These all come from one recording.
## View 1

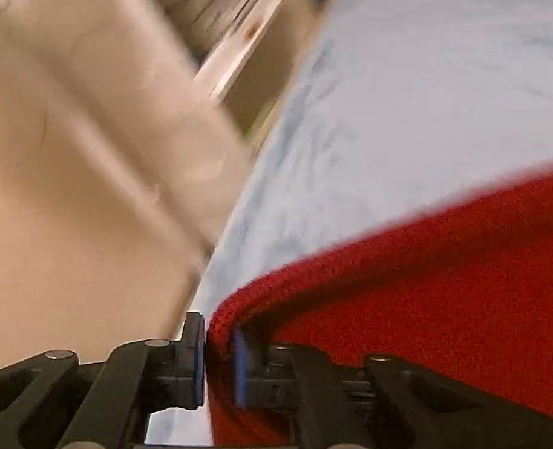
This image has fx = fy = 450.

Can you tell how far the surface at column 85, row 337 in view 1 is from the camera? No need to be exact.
About 0.81 meters.
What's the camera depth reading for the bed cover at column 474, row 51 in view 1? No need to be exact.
About 0.52 meters.
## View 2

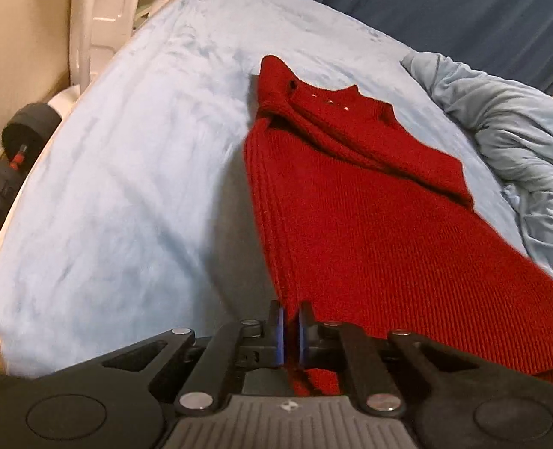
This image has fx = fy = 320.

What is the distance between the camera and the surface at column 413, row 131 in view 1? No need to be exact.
About 0.48 meters.
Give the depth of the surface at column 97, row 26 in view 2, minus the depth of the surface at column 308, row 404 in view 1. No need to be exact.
0.75 meters.
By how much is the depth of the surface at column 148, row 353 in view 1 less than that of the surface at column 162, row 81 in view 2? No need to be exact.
0.38 meters.
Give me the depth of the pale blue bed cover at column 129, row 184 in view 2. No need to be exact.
About 0.35 meters.
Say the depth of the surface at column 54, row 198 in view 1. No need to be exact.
About 0.77 meters.
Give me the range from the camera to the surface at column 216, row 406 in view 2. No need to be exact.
About 0.06 meters.
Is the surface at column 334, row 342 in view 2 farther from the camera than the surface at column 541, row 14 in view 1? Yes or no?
No.
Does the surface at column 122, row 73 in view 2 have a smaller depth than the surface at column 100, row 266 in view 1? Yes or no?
Yes.
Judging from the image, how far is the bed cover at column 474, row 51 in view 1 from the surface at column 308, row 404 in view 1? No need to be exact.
About 0.58 meters.
